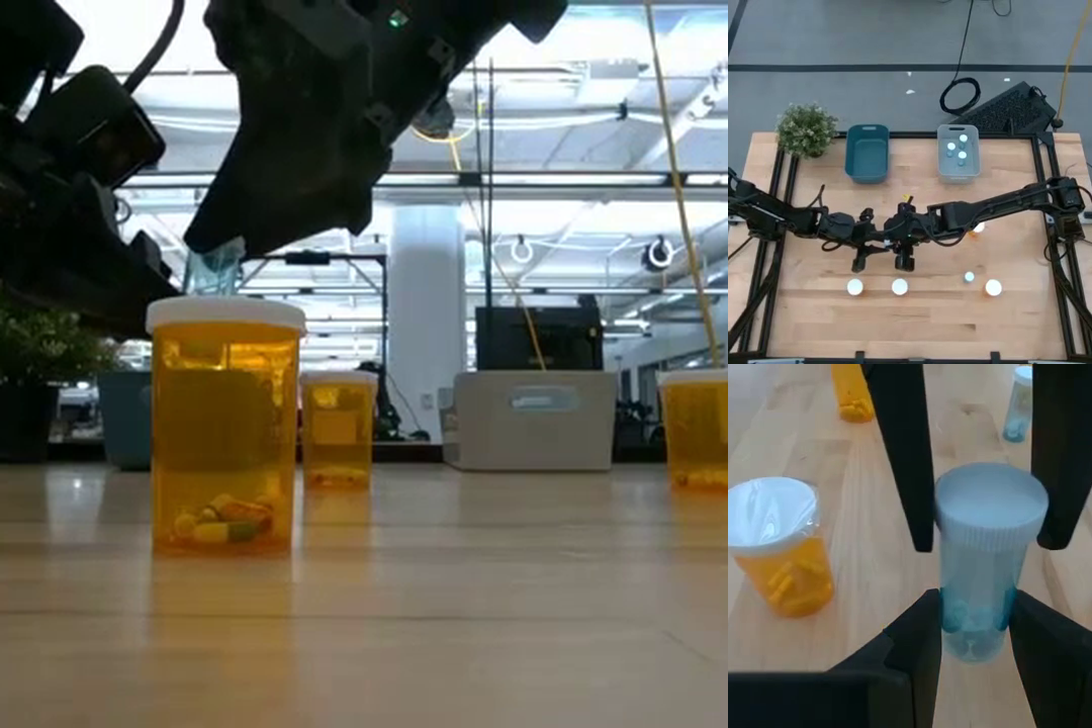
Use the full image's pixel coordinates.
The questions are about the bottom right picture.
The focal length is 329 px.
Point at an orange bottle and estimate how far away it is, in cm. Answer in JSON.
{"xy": [783, 546], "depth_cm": 13.5}
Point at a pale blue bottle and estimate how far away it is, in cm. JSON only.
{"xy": [977, 561], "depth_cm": 7.4}
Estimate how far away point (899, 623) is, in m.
0.080
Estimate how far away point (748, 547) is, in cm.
13.1
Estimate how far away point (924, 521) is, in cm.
7.1
